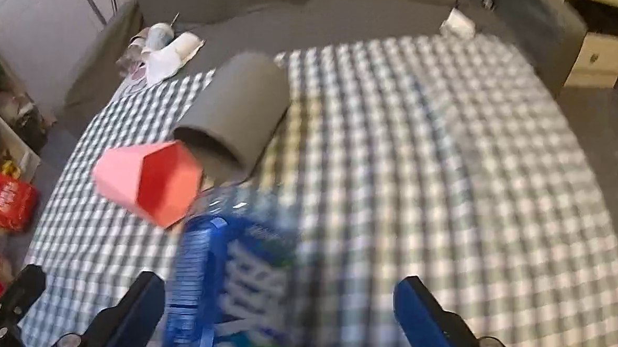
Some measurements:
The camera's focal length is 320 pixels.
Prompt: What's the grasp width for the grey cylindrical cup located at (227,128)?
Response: 6.6 cm

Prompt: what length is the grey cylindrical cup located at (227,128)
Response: 10.8 cm

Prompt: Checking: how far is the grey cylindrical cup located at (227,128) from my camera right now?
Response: 22.1 cm

